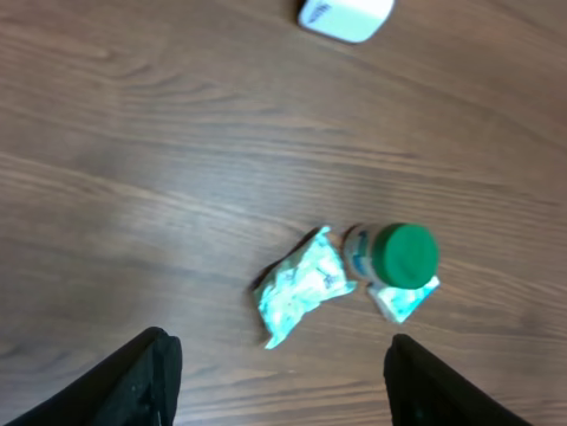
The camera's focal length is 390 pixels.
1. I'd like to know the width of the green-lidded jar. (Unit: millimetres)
61 millimeters
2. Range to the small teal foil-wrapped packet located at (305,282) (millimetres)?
400 millimeters
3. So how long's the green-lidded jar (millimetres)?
97 millimeters
